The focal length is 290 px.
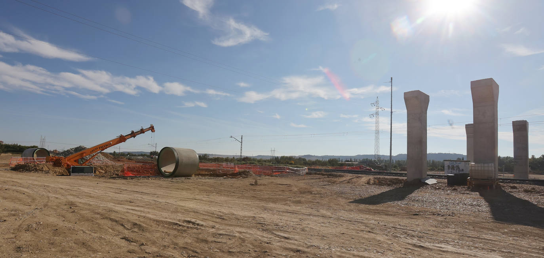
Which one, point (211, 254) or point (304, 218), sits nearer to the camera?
point (211, 254)

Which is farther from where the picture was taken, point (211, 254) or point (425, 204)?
point (425, 204)

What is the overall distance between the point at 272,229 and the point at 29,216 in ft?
20.4

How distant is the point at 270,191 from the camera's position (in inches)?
669

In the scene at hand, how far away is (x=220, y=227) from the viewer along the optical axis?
7395mm

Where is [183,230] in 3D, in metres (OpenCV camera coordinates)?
(-2.14, 2.45, 7.03)

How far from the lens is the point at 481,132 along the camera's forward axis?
74.1ft

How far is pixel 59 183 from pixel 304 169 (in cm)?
2716

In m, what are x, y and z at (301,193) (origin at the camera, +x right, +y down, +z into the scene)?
(1.68, 3.64, 16.34)

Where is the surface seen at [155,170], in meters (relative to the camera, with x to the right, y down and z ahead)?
(-12.39, 4.42, 30.95)

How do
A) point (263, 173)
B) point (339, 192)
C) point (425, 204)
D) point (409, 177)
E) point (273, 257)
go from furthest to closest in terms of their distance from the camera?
point (263, 173) > point (409, 177) > point (339, 192) > point (425, 204) > point (273, 257)

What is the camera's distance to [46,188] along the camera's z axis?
1284 cm

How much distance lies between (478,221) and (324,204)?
546 centimetres

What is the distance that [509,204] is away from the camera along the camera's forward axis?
12367 millimetres

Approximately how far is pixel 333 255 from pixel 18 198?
1074 cm

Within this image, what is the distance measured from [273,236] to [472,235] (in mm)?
5073

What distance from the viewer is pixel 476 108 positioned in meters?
22.7

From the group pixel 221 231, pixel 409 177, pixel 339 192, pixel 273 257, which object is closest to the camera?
pixel 273 257

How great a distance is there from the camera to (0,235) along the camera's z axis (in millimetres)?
5844

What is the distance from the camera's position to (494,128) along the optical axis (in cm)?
2205

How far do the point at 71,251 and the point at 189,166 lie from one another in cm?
1977

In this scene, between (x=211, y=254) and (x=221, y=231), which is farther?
(x=221, y=231)

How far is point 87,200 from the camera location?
1024 cm
